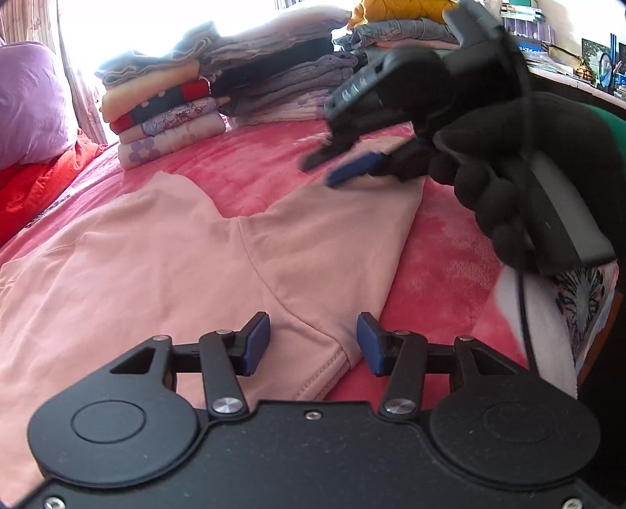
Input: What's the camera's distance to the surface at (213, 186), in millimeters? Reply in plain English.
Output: 285 millimeters.
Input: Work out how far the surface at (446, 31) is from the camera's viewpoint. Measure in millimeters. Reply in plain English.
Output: The depth is 326 millimeters.
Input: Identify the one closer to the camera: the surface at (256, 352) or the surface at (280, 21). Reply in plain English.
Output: The surface at (256, 352) is nearer the lens.
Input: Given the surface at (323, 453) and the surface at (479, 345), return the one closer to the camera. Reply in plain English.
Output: The closer one is the surface at (323, 453).
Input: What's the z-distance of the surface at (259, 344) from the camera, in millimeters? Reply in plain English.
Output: It's about 117 millimeters away.
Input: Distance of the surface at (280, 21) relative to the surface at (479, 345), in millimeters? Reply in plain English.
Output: approx 490 millimeters
